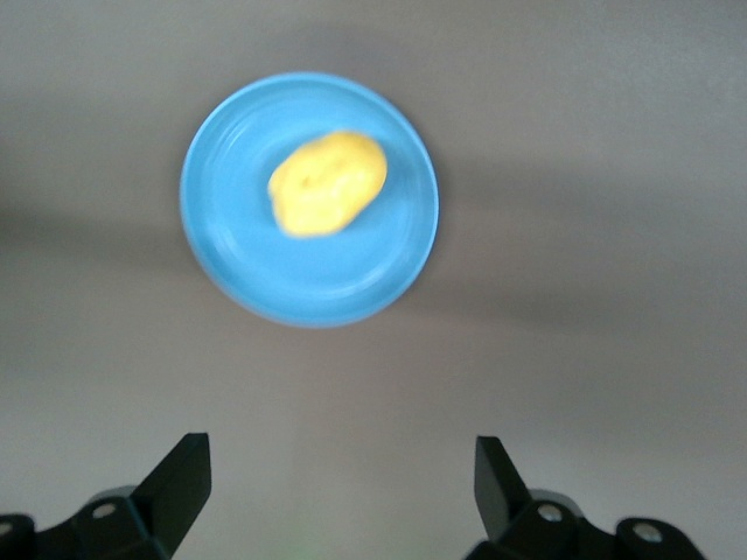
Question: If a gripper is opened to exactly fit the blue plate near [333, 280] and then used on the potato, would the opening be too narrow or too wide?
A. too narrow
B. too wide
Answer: B. too wide

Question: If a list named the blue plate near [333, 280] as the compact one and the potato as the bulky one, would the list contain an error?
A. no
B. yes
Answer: B. yes

